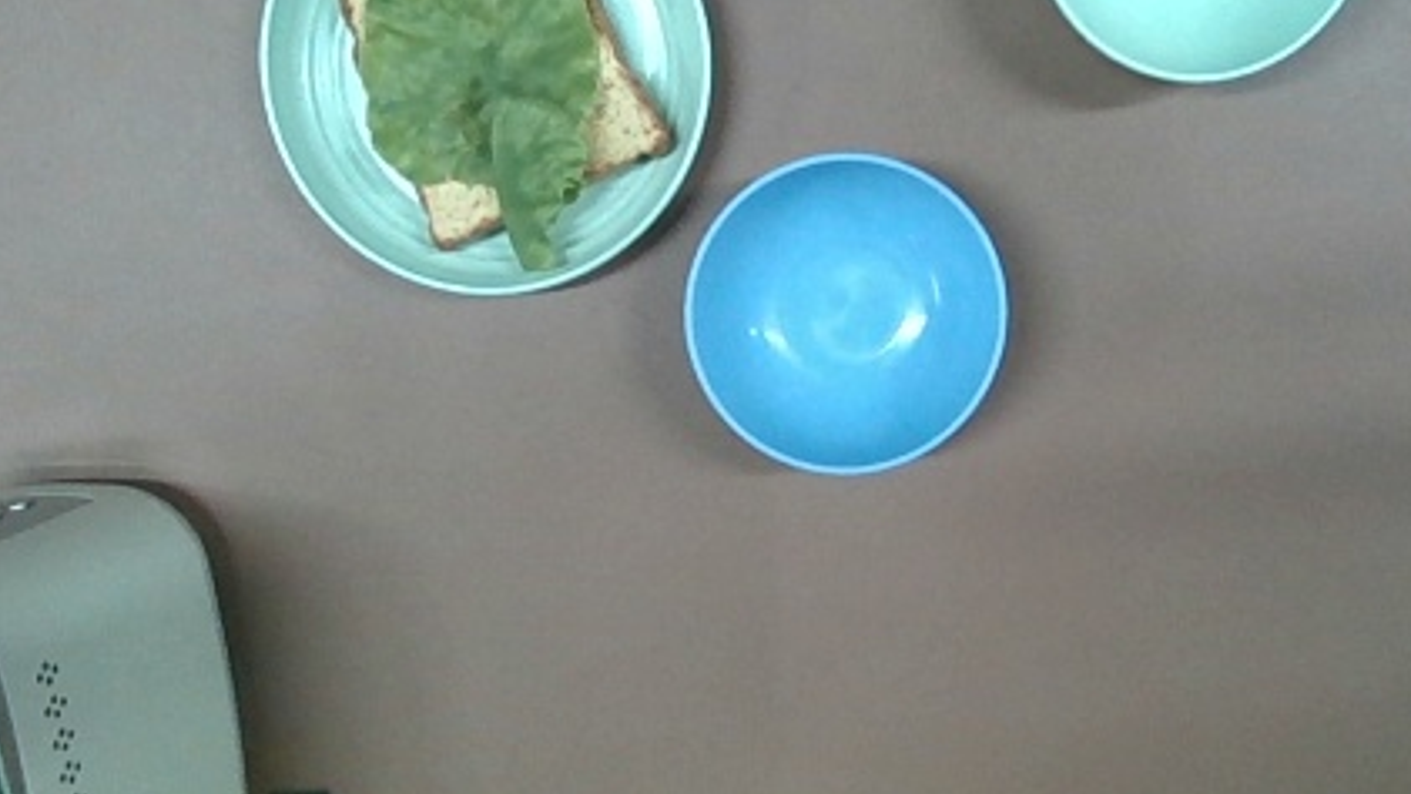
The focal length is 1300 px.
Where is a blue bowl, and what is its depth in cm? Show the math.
Pixel: (846, 286)
Opposite edges: (685, 314), (1007, 314)
Size in pixels = 1007 - 685 = 322 px
True size ~ 13.6 cm
Depth = focal length * true size / size in pixels = 1300 * 13.6 / 322 = 54.9 cm
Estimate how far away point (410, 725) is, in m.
0.639
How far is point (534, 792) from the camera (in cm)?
64.2
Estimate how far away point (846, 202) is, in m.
0.568
